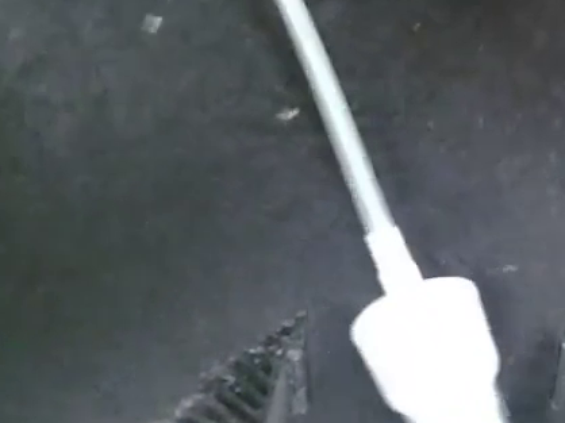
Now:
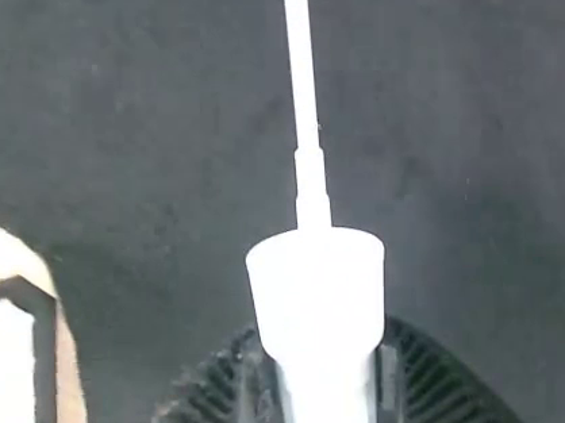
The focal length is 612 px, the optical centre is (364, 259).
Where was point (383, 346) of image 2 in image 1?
moved
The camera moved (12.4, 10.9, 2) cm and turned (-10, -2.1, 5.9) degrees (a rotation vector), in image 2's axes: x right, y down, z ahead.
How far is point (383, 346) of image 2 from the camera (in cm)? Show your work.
In image 1: it moved, so can't triangulate
Depth ≈ 12.4 cm
